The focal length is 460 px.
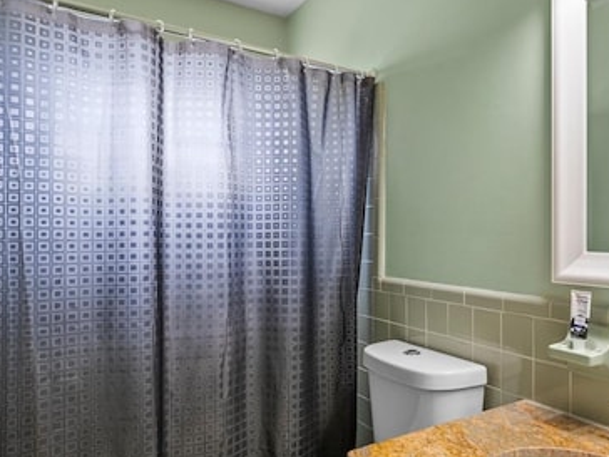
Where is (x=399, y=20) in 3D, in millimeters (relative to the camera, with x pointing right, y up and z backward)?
(358, 765, -1713)

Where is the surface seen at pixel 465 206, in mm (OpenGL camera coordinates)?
(504, 68, -1380)

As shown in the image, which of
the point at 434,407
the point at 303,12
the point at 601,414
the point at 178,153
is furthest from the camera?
the point at 303,12

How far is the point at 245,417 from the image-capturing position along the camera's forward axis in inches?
65.2

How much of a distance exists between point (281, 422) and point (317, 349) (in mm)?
282

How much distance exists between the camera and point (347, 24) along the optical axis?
2.06m

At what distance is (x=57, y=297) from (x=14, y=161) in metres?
0.38

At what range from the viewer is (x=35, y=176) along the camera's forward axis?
4.71 ft

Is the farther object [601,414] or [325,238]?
[325,238]

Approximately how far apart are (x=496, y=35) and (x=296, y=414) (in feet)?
4.67

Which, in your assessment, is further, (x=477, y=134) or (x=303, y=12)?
(x=303, y=12)

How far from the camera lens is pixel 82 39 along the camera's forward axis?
59.1 inches

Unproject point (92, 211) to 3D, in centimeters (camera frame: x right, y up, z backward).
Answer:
(-59, 4, -149)

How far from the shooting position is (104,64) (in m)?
1.52

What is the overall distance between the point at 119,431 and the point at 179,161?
85cm

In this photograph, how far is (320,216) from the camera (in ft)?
5.77

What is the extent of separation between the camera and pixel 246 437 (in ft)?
5.42

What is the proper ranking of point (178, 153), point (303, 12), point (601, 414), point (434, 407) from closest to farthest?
point (601, 414) → point (434, 407) → point (178, 153) → point (303, 12)

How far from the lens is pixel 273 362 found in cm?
170

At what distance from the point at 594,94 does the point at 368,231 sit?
1.02 m

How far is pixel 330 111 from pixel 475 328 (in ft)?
3.17

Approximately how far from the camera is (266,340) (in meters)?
1.70
